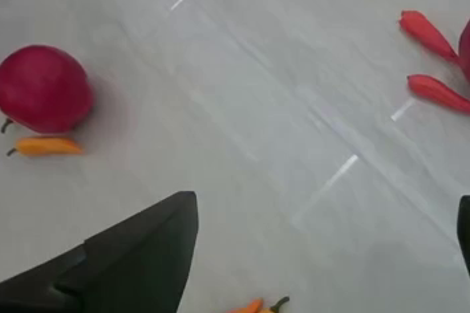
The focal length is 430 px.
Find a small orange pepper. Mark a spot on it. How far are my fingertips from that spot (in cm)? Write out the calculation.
Where the fingertips would meet: at (334, 209), depth ≈ 10.9 cm
Small orange pepper: at (33, 146), depth ≈ 34.5 cm
Ahead = object depth − fingertip depth = 34.5 − 10.9 = 23.6 cm
Right of the fingertips ≈ -22.0 cm
Down from the fingertips ≈ -1.0 cm
Straight-line distance = √(ahead² + right² + down²) = √(23.6² + (-22.0)² + (-1.0)²) = 32.3 cm
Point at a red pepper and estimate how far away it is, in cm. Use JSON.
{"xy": [426, 86], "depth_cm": 30.0}
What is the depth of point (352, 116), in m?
0.313
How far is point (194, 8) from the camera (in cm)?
36.7
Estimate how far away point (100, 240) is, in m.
0.076
